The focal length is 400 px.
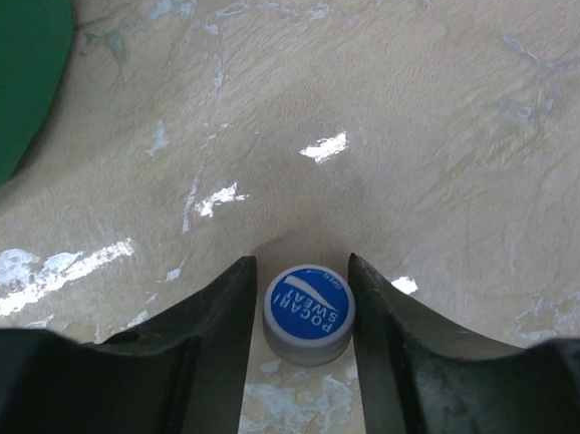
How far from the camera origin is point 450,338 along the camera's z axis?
0.073m

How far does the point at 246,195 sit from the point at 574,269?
13.9cm

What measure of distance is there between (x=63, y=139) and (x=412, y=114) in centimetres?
13.1

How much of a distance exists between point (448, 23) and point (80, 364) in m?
0.163

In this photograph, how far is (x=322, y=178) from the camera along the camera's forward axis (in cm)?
15.2

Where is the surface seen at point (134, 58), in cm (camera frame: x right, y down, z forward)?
(-5.7, -5.8, 14.5)

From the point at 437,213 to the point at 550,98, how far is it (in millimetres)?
65

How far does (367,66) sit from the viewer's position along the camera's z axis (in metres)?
0.149

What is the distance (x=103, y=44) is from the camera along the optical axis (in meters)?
0.144

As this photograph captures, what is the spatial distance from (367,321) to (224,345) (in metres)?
0.033

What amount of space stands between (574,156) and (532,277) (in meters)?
0.052

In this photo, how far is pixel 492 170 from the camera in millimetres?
154

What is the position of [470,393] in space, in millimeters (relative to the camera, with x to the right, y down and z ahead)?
(21, 20, 44)

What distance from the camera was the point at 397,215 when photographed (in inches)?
6.06

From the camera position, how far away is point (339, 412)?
0.525 feet

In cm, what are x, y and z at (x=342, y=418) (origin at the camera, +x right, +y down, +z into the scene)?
(2.2, 8.3, 16.0)

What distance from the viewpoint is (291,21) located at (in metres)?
0.146

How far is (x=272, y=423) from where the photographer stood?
15.9cm
